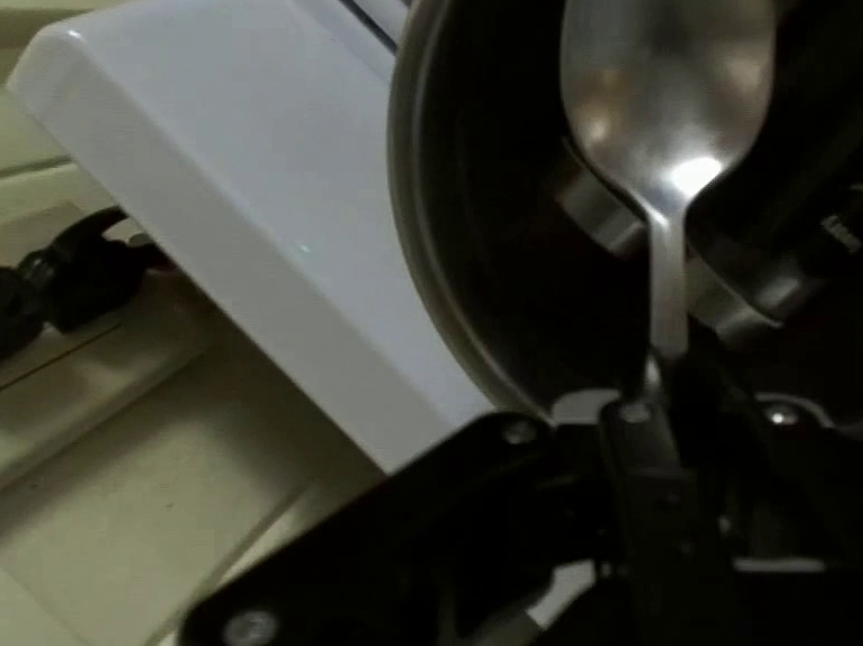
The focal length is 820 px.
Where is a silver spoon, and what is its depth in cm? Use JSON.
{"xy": [667, 26], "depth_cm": 16.4}
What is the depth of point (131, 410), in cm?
28.1
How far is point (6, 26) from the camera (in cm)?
35.5
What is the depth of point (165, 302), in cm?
30.9
